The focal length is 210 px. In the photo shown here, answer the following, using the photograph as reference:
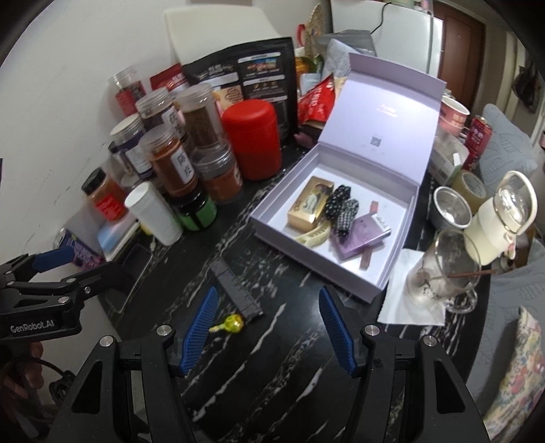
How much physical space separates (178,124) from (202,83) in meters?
0.081

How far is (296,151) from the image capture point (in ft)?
1.562

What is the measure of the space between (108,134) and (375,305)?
1.877 feet

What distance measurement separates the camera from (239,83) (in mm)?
354

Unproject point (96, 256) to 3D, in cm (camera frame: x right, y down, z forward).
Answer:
(-37.7, 5.3, 34.6)

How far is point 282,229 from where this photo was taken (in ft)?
1.179

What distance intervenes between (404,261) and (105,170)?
1.946ft

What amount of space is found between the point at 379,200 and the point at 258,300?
0.943ft

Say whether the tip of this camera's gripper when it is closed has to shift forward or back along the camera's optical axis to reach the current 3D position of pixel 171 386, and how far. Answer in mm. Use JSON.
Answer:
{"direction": "back", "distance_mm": 81}

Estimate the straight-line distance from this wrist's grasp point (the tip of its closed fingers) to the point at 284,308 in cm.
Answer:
17.9

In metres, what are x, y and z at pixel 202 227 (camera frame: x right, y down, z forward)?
(-0.122, -0.010, 0.380)

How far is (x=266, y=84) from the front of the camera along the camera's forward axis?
35.8 cm

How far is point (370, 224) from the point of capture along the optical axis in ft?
1.006

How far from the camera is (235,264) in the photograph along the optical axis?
13.40 inches

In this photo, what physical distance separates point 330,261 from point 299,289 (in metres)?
0.071

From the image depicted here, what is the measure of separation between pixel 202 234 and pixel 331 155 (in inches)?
11.84

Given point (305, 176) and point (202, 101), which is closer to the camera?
point (202, 101)

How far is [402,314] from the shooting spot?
25.0 centimetres

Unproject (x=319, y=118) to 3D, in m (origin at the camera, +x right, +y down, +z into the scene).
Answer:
(0.110, -0.242, 0.393)

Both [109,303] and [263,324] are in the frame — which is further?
[109,303]

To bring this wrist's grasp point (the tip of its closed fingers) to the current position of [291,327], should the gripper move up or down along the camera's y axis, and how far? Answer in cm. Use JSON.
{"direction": "down", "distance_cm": 9.9}

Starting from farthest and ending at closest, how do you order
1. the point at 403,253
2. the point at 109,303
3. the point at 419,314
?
the point at 109,303
the point at 403,253
the point at 419,314

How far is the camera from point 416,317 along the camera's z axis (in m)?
0.242

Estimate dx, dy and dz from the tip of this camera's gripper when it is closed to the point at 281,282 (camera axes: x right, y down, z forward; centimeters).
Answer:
(2.0, 4.0, 18.4)

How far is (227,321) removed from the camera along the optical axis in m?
0.269

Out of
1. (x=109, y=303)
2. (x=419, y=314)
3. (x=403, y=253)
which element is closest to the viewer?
(x=419, y=314)

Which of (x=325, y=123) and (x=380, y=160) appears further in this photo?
(x=325, y=123)
